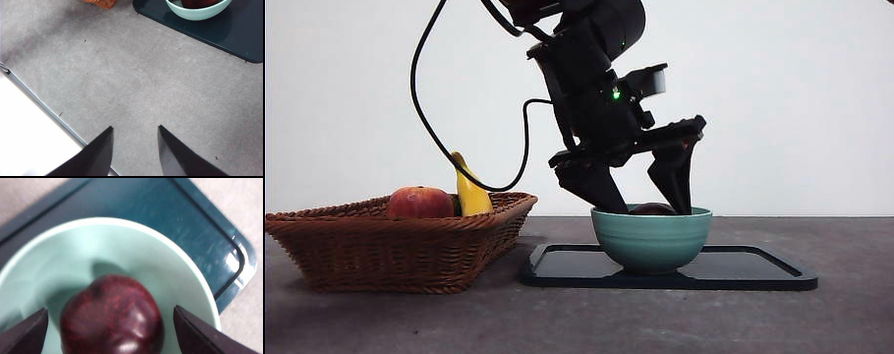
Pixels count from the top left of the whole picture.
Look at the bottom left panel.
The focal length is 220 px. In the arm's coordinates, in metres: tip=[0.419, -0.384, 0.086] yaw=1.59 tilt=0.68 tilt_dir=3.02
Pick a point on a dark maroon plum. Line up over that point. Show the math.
Dark maroon plum: pixel (112, 326)
Going straight down, the gripper lands at: (113, 313)
Offset right in the image ≈ -0.002 m
Offset up in the image ≈ -0.007 m
Image right, in the arm's axes = (cos(yaw), sin(yaw)) = (cos(1.59), sin(1.59)) = (-0.019, 1.000)
Image up, in the arm's axes = (-sin(yaw), cos(yaw)) = (-1.000, -0.019)
Move = offset right × image right + offset up × image up = -0.002 × (-0.019, 1.000) + (-0.007) × (-1.000, -0.019) = (0.007, -0.002) m
Goal = tip + move = (0.419, -0.384) + (0.007, -0.002) = (0.426, -0.386) m
Length of the move = √(0.007² + (-0.002)²) = 0.007 m
Lined up to begin with (within 0.02 m)? 0.007 < 0.02, so yes
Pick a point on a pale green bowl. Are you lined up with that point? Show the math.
Pale green bowl: pixel (182, 274)
Going straight down, the gripper lands at: (113, 313)
Offset right in the image ≈ 0.039 m
Offset up in the image ≈ 0.022 m
Image right, in the arm's axes = (cos(yaw), sin(yaw)) = (cos(1.59), sin(1.59)) = (-0.019, 1.000)
Image up, in the arm's axes = (-sin(yaw), cos(yaw)) = (-1.000, -0.019)
Move = offset right × image right + offset up × image up = 0.039 × (-0.019, 1.000) + 0.022 × (-1.000, -0.019) = (-0.023, 0.039) m
Goal = tip + move = (0.419, -0.384) + (-0.023, 0.039) = (0.396, -0.345) m
Length of the move = √((-0.023)² + 0.039²) = 0.045 m
Lined up (within 0.02 m)? 0.045 ≥ 0.02, so no
